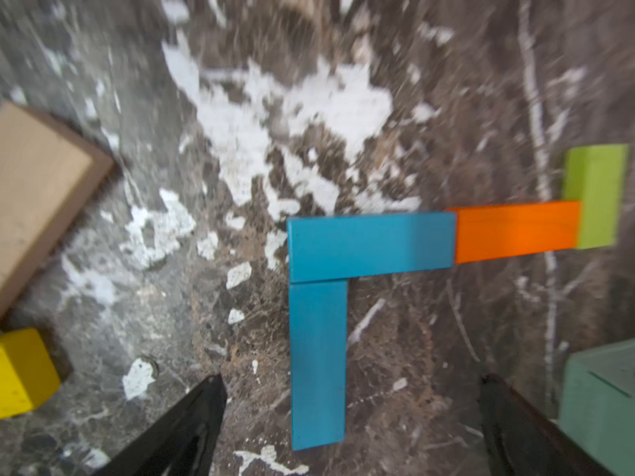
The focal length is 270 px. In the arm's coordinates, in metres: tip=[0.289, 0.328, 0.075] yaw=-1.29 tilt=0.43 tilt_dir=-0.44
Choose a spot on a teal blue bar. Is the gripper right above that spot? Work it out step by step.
Teal blue bar: pixel (318, 300)
Going straight down, the gripper lands at: (327, 330)
Offset right in the picture ≈ -0.005 m
Offset up in the picture ≈ 0.016 m
Picture right, in the arm's axes = (cos(yaw), sin(yaw)) = (cos(-1.29), sin(-1.29)) = (0.277, -0.961)
Picture up, in the arm's axes = (-sin(yaw), cos(yaw)) = (0.961, 0.277)
Move = offset right × picture right + offset up × picture up = -0.005 × (0.277, -0.961) + 0.016 × (0.961, 0.277) = (0.014, 0.009) m
Goal = tip + move = (0.289, 0.328) + (0.014, 0.009) = (0.303, 0.337) m
Distance to move = √(0.014² + 0.009²) = 0.017 m
Lined up (within 0.02 m)? 0.017 < 0.02, so yes
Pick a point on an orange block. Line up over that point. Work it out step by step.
Orange block: pixel (497, 230)
Going straight down, the gripper lands at: (327, 330)
Offset right in the picture ≈ 0.098 m
Offset up in the picture ≈ 0.045 m
Picture right, in the arm's axes = (cos(yaw), sin(yaw)) = (cos(-1.29), sin(-1.29)) = (0.277, -0.961)
Picture up, in the arm's axes = (-sin(yaw), cos(yaw)) = (0.961, 0.277)
Move = offset right × picture right + offset up × picture up = 0.098 × (0.277, -0.961) + 0.045 × (0.961, 0.277) = (0.070, -0.082) m
Goal = tip + move = (0.289, 0.328) + (0.070, -0.082) = (0.359, 0.246) m
Distance to move = √(0.070² + (-0.082)²) = 0.108 m
Already lined up (within 0.02 m)? 0.108 ≥ 0.02, so no
